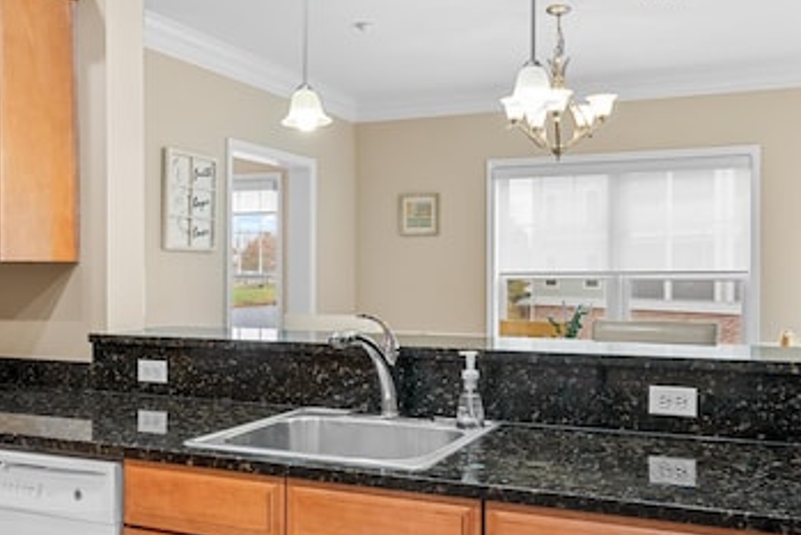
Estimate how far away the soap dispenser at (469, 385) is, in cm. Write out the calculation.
Endpoints: (470, 350), (470, 428)
Actual size ≈ 19.9 cm
Apparent size = 428 − 350 = 78 px
Focal length ≈ 850 px
Distance = focal length × actual size ÷ apparent size = 850 × 19.9 ÷ 78 = 216.9 cm
